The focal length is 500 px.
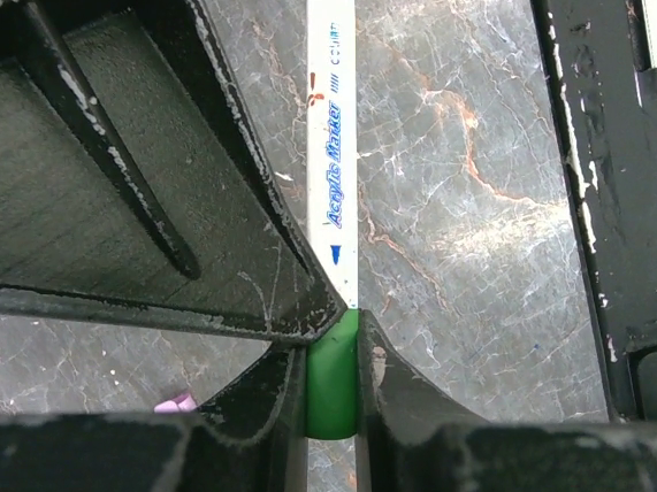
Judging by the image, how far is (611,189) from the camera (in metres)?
0.273

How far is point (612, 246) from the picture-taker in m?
0.278

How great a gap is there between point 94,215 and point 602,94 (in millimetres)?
271

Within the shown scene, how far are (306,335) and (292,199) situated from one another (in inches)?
7.14

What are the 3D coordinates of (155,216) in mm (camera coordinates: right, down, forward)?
(-29, -5, 86)

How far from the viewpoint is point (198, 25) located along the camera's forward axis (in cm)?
8.1

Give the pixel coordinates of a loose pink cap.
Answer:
(176, 404)

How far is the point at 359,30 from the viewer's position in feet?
0.873

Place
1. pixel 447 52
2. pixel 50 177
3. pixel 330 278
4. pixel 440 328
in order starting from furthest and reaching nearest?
pixel 440 328
pixel 447 52
pixel 330 278
pixel 50 177

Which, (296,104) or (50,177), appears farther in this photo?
(296,104)

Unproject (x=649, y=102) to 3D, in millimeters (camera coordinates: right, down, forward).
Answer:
(173, -77, 263)

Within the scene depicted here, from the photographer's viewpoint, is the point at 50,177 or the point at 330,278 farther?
the point at 330,278

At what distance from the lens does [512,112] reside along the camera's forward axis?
269 mm

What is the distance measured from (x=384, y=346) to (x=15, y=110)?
0.267 feet

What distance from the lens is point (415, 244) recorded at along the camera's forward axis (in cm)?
28.5

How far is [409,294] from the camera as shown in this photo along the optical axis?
0.291 m

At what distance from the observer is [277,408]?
78mm

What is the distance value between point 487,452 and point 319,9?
11.5cm
